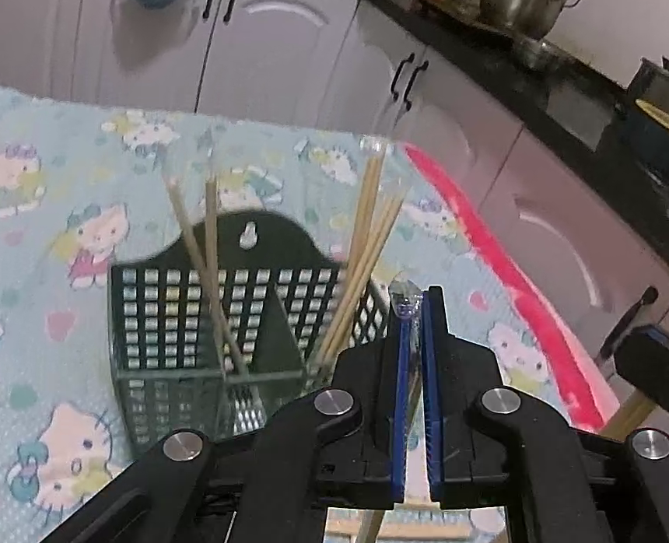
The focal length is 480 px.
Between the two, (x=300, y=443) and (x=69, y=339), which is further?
(x=69, y=339)

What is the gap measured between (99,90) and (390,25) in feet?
2.897

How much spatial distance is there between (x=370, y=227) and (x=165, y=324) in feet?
0.516

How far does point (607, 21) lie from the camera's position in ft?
3.526

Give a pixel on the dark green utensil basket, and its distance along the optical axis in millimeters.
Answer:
(159,323), 314 millimeters

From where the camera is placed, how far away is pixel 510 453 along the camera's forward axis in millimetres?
70

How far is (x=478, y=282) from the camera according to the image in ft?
1.844

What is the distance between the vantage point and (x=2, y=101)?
0.527m

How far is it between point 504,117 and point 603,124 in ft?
0.644

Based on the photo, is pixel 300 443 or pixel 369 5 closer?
pixel 300 443

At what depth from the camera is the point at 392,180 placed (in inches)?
27.23

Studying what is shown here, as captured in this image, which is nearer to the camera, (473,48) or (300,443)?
(300,443)

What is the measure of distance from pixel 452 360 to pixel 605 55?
4.570 ft

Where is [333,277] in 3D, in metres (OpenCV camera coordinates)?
(-0.001, 0.004, 0.341)

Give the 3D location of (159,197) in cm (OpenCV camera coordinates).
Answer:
(-19.8, -7.6, 51.0)

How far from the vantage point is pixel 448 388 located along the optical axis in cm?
8.4

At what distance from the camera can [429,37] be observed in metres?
0.962

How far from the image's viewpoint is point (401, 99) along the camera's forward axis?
1.083 m
